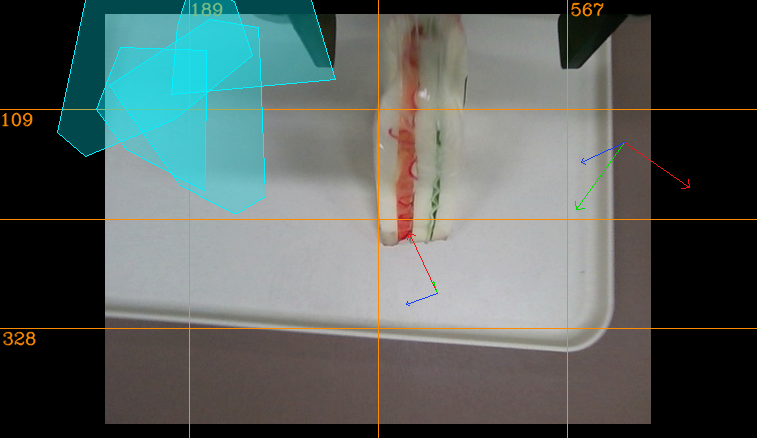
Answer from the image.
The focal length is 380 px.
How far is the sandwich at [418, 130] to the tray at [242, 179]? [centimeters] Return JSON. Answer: {"answer_cm": 13.9}
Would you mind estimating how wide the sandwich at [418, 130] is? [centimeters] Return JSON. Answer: {"answer_cm": 4.9}
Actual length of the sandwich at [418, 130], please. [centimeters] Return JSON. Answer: {"answer_cm": 14.0}
